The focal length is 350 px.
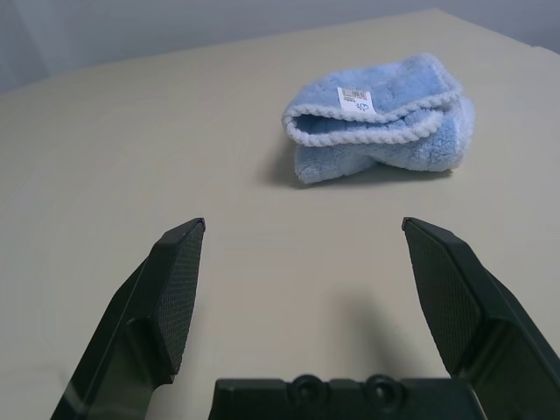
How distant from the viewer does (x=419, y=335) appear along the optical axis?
0.444ft

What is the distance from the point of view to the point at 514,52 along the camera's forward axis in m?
0.377

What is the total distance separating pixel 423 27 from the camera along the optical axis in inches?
21.81

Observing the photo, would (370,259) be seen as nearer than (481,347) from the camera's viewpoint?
No

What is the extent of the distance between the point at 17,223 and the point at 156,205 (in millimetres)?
108

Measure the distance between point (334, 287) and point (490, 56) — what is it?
0.375 metres

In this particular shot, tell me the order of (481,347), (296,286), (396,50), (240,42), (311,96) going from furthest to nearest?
(240,42), (396,50), (311,96), (296,286), (481,347)

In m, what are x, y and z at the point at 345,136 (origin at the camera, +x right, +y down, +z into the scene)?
(0.040, -0.042, 0.197)

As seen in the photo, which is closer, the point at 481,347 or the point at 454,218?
the point at 481,347

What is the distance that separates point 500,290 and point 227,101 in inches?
14.60

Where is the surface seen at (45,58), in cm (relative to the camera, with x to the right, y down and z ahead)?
(-51.0, -33.6, 75.5)

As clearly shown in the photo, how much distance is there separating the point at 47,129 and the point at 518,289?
501 millimetres

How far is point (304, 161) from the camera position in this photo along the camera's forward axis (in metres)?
0.217

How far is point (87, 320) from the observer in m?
0.166

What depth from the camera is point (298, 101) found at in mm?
210

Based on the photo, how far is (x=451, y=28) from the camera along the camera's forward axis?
51.6 cm

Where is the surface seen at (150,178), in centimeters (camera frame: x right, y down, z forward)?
(-9.9, -2.5, 27.5)

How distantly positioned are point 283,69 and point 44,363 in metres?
0.436

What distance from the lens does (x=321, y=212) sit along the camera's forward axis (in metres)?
0.206

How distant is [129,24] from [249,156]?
2.087 ft

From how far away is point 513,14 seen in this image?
0.703 m

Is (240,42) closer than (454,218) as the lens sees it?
No

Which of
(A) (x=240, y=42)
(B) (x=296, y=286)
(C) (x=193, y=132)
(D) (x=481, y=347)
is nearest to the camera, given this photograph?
(D) (x=481, y=347)
